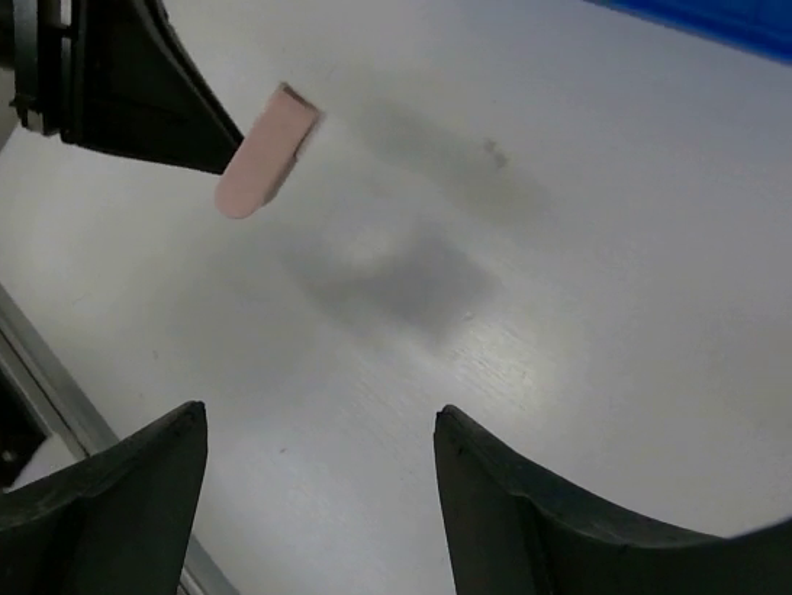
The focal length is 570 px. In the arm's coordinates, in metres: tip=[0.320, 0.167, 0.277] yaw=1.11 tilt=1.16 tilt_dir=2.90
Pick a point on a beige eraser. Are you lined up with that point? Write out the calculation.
Beige eraser: at (261, 163)
Spot straight below the gripper: (506, 456)
Gap right in the picture: about -0.070 m
Gap up in the picture: about 0.129 m
Picture right, in the arm's axes = (cos(yaw), sin(yaw)) = (cos(1.11), sin(1.11)) = (0.445, 0.896)
Picture up, in the arm's axes = (-sin(yaw), cos(yaw)) = (-0.896, 0.445)
Move = gap right * picture right + gap up * picture up = -0.070 * (0.445, 0.896) + 0.129 * (-0.896, 0.445) = (-0.147, -0.005) m
New position = tip + move = (0.320, 0.167) + (-0.147, -0.005) = (0.173, 0.162) m
Distance to move = sqrt((-0.147)^2 + (-0.005)^2) = 0.147 m
Lined up (within 0.02 m)? 0.147 >= 0.02, so no
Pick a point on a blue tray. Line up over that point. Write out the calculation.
Blue tray: at (757, 25)
Spot straight below the gripper: (506, 456)
Gap right in the picture: about 0.169 m
Gap up in the picture: about 0.251 m
Picture right, in the arm's axes = (cos(yaw), sin(yaw)) = (cos(1.11), sin(1.11)) = (0.445, 0.896)
Picture up, in the arm's axes = (-sin(yaw), cos(yaw)) = (-0.896, 0.445)
Move = gap right * picture right + gap up * picture up = 0.169 * (0.445, 0.896) + 0.251 * (-0.896, 0.445) = (-0.150, 0.263) m
New position = tip + move = (0.320, 0.167) + (-0.150, 0.263) = (0.170, 0.430) m
Distance to move = sqrt((-0.150)^2 + 0.263^2) = 0.303 m
Lined up before moving (within 0.02 m)? 0.303 >= 0.02, so no
